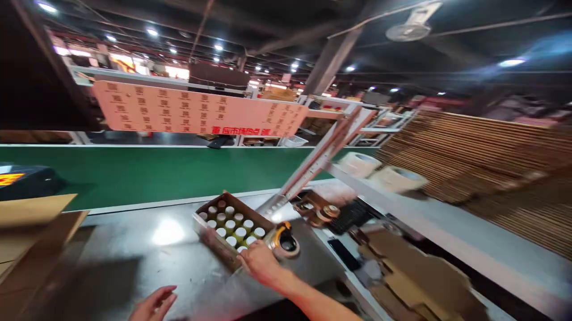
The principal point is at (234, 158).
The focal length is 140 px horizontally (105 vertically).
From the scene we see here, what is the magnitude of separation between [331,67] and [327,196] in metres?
3.65

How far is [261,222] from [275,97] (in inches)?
58.85

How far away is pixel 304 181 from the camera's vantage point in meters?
0.89

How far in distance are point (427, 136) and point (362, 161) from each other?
0.850 feet

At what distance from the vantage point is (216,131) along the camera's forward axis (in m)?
0.47

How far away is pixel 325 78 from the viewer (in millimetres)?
2980

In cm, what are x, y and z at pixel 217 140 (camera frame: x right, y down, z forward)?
(-22.5, -32.0, 185.7)

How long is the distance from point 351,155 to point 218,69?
4.161 feet

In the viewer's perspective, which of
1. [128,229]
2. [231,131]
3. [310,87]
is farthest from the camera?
[310,87]

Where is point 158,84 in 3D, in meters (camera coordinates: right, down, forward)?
(-0.588, -0.767, 1.092)

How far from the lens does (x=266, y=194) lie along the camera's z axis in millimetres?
1065

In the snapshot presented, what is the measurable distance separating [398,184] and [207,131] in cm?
77.5

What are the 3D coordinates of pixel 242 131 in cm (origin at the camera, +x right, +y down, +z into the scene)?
(3.0, -12.9, 50.1)

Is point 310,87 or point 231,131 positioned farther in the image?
point 310,87

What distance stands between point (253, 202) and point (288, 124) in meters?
0.77

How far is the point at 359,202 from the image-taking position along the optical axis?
1.14 meters

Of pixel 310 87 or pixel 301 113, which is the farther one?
pixel 310 87

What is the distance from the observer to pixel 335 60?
2758 mm

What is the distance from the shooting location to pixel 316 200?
1.02 m

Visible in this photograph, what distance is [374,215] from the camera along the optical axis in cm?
112.7

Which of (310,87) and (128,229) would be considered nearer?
(128,229)

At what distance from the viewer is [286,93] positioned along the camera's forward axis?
145.1 cm

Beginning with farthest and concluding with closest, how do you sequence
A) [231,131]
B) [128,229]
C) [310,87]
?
1. [310,87]
2. [128,229]
3. [231,131]
